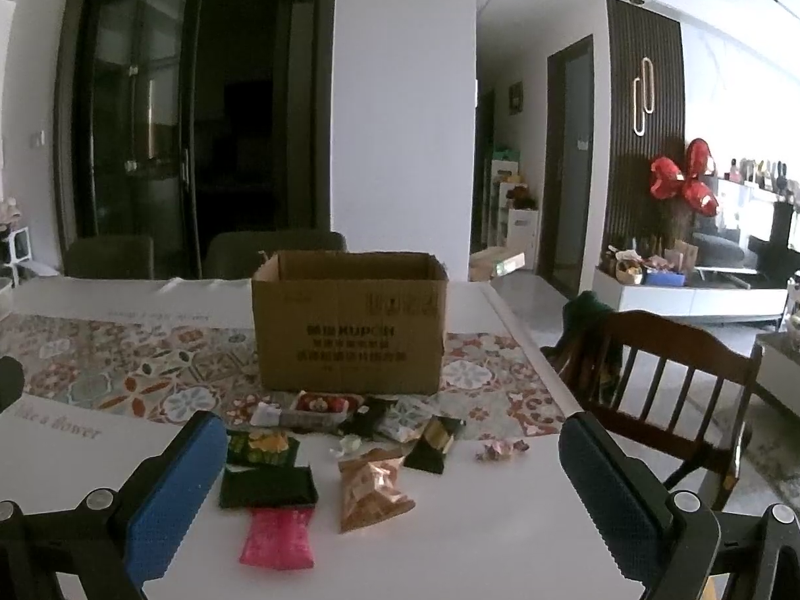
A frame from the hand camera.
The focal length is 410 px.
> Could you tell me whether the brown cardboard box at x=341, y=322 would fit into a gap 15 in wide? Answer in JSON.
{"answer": true}
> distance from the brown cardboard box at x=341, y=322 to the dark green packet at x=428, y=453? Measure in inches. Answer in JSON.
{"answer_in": 7}
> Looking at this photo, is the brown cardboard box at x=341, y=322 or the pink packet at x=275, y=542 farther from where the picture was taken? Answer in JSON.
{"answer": "brown cardboard box"}
